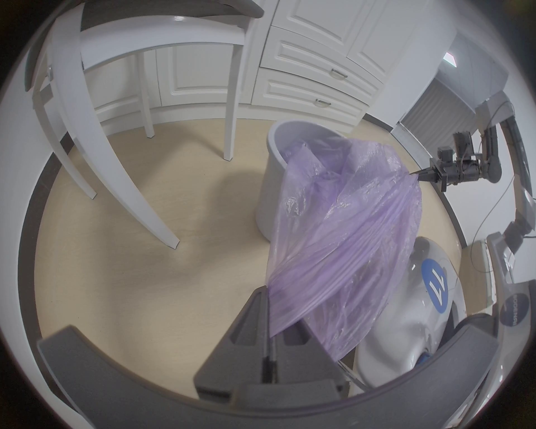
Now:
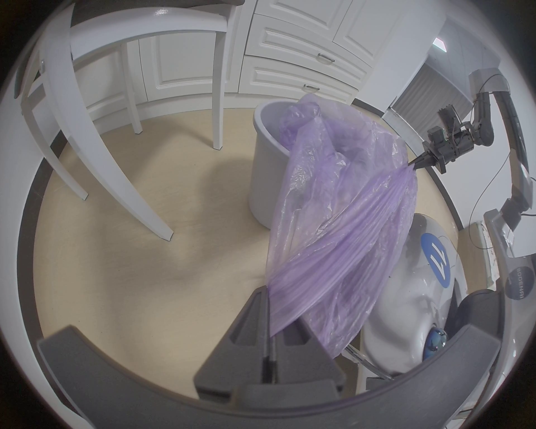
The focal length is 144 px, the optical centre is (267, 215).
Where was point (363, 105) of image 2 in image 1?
[372, 120]
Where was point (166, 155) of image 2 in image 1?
[177, 162]
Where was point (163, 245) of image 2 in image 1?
[168, 252]
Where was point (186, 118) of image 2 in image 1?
[198, 126]
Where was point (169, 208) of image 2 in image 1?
[177, 216]
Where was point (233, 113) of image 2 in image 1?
[245, 124]
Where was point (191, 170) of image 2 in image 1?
[201, 179]
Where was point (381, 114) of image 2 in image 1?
[390, 129]
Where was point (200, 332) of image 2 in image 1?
[199, 340]
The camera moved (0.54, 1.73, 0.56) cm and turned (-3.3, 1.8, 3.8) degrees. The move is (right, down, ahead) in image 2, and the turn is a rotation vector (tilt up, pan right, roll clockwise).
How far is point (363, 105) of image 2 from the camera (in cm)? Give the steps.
Match in image 1: (372, 120)
Lens distortion: too large to triangulate
Depth by eye ≈ 142.7 cm
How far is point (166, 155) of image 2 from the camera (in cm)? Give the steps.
Match in image 1: (177, 162)
Lens distortion: too large to triangulate
Depth by eye ≈ 40.1 cm
